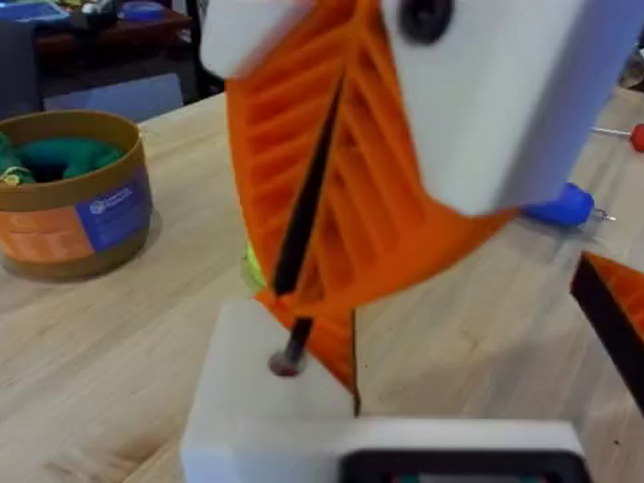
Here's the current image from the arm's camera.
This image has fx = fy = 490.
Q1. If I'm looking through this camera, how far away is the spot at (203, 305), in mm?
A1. about 401 mm

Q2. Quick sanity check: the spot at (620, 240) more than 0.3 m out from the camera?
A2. yes

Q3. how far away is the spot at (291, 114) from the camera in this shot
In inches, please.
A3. about 5.3 in

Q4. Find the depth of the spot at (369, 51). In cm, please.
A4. about 11.0 cm

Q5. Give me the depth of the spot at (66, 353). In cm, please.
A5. about 36.2 cm

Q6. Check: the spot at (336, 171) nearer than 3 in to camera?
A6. no

